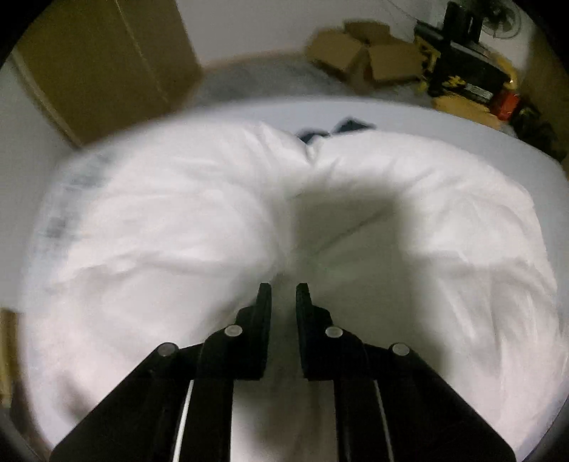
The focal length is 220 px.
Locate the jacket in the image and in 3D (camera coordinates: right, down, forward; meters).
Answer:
(177, 231), at (-0.078, -0.006, 0.148)

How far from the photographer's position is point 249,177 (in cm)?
15.8

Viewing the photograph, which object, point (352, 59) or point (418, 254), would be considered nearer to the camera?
point (418, 254)

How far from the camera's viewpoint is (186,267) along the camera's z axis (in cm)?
13.9

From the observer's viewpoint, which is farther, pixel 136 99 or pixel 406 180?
pixel 136 99

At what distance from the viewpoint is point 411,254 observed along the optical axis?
133 mm

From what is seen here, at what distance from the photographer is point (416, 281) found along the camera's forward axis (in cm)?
12.4

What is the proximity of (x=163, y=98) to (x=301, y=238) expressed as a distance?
118.2 centimetres

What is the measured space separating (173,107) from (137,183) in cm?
113.7

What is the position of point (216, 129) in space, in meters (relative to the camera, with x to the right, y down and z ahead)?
(-0.058, -0.093, 0.164)

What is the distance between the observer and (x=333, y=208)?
0.152 meters

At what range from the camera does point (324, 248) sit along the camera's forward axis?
143 millimetres

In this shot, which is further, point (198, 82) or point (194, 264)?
point (198, 82)

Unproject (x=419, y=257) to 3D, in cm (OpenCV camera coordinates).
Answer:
(9.3, 1.2, 13.1)

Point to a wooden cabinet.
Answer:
(99, 64)

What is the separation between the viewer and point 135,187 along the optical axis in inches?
5.98

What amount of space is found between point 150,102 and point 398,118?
104.1 cm

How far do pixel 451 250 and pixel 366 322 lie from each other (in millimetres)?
84

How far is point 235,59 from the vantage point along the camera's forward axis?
108.3 cm
